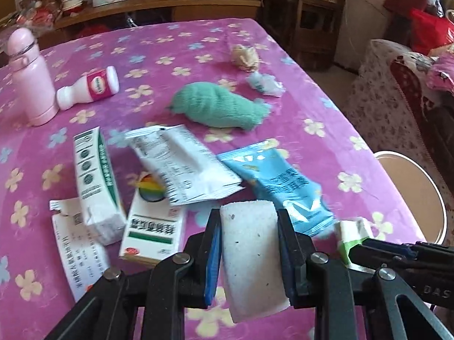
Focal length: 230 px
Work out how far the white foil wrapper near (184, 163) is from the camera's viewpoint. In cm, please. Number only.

21.3

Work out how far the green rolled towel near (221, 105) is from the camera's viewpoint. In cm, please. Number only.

28.6

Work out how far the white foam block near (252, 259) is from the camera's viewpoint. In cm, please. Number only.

9.7

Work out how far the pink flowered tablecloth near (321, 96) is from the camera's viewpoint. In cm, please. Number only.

41.2

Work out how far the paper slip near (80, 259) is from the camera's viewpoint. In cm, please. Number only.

15.1

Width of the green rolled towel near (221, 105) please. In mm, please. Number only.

56

